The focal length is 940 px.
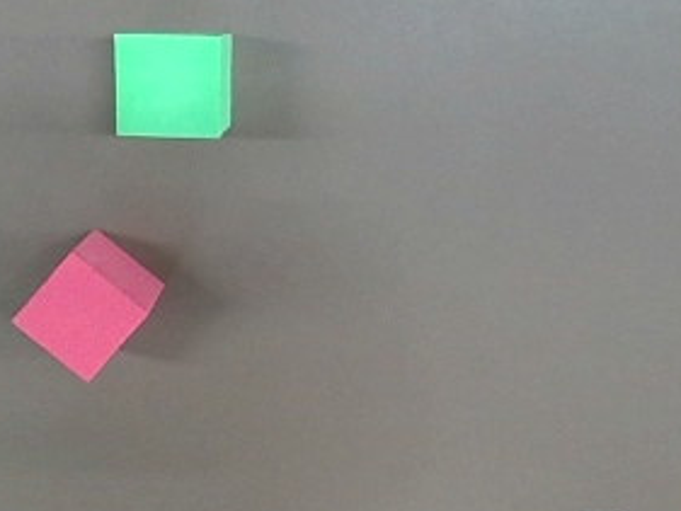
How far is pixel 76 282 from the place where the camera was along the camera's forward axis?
0.571 metres

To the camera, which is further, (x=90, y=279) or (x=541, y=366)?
(x=541, y=366)

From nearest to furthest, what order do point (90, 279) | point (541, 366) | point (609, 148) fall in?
1. point (90, 279)
2. point (609, 148)
3. point (541, 366)

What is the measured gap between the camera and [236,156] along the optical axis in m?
0.612

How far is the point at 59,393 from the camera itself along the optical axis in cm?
65.5

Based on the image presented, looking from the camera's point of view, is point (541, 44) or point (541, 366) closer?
point (541, 44)

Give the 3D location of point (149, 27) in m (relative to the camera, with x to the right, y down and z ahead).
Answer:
(-0.122, -0.145, 0.591)

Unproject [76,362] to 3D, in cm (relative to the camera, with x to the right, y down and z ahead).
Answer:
(-16.2, 6.5, 58.4)

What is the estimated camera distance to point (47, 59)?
596 millimetres

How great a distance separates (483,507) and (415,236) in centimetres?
20.5

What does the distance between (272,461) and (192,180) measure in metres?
0.206

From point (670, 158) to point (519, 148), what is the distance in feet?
0.330

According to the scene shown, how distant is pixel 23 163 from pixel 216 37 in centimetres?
16.9

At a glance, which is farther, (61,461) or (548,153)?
(61,461)

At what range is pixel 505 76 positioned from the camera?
23.58 inches

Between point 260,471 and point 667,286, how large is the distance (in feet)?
1.014

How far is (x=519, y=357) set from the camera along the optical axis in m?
0.649

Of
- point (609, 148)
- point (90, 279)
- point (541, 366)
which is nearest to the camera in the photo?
point (90, 279)

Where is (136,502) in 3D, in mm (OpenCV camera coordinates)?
(-143, 173, 676)

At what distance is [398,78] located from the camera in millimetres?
600

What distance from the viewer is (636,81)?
60.0 cm

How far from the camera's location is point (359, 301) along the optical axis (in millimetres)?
638

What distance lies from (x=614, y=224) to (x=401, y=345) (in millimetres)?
165
